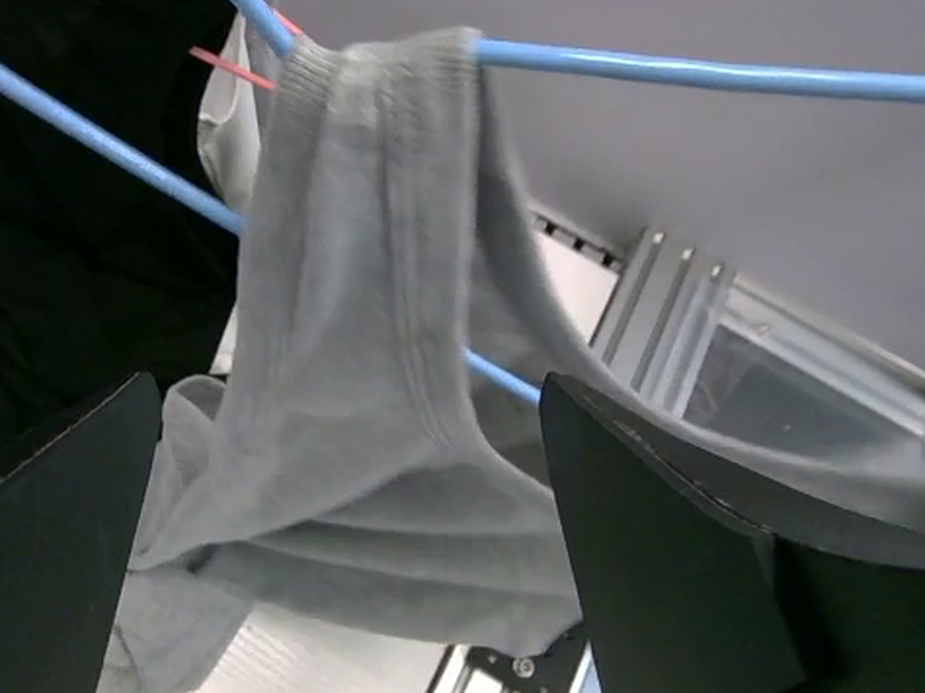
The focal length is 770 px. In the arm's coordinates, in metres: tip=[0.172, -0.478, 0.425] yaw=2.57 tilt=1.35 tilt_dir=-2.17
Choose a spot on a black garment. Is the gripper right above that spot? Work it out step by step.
Black garment: pixel (71, 280)
Spot straight below the gripper: (276, 599)
Error right in the picture ≈ -0.154 m
Error up in the picture ≈ 0.198 m
Picture right, in the arm's axes = (cos(yaw), sin(yaw)) = (cos(2.57), sin(2.57)) = (-0.841, 0.541)
Picture up, in the arm's axes = (-sin(yaw), cos(yaw)) = (-0.541, -0.841)
Move = error right · picture right + error up · picture up = -0.154 · (-0.841, 0.541) + 0.198 · (-0.541, -0.841) = (0.022, -0.250) m
Goal = tip + move = (0.172, -0.478) + (0.022, -0.250) = (0.194, -0.728) m
Length of the move = √(0.022² + (-0.250)²) = 0.251 m
Lined up (within 0.02 m)? 0.251 ≥ 0.02, so no
